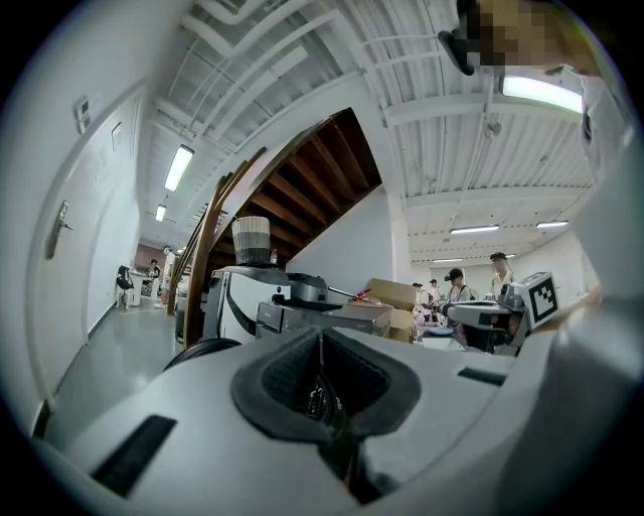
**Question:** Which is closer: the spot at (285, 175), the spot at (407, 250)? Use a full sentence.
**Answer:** For the spot at (285, 175) versus the spot at (407, 250), closer to the camera is the spot at (285, 175).

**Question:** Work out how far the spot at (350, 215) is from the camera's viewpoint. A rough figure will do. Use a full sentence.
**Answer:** The spot at (350, 215) has a depth from the camera of 2.2m.

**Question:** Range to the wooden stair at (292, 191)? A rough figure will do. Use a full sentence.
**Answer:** From the viewpoint of this photo, the wooden stair at (292, 191) is 1.6m away.

